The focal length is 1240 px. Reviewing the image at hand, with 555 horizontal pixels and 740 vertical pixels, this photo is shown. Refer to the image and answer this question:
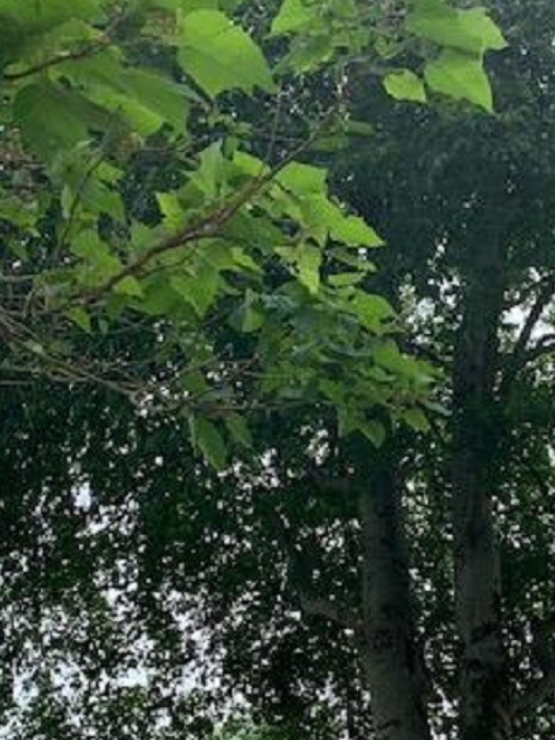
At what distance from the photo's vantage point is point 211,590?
15.3m

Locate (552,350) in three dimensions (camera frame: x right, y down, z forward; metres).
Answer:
(3.15, -0.22, 14.09)

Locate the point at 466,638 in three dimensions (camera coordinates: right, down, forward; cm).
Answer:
(201, 285, 1299)

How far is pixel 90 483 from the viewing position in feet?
43.4

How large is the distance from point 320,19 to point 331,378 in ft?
4.74

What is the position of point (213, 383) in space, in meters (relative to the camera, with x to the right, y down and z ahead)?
(-0.27, 0.06, 5.44)

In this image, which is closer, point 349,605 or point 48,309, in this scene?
point 48,309

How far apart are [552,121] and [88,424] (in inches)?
211

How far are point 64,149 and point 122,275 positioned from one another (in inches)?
29.6

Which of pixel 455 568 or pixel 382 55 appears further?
pixel 455 568

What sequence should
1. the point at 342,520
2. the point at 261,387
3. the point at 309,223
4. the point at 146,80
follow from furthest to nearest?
the point at 342,520
the point at 261,387
the point at 309,223
the point at 146,80

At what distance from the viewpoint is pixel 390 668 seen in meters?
13.1

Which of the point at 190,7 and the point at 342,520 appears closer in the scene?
the point at 190,7

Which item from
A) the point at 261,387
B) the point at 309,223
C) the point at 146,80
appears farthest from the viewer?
the point at 261,387

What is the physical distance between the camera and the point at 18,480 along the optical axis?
1324 centimetres

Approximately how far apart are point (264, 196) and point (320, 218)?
0.18m

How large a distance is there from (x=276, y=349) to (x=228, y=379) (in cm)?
30

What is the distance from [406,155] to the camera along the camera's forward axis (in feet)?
35.1

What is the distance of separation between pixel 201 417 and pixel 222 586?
1050cm

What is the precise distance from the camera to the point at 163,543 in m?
13.2

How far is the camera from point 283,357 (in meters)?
4.36

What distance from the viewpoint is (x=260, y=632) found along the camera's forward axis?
1592cm

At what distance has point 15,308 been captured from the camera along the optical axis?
450 cm
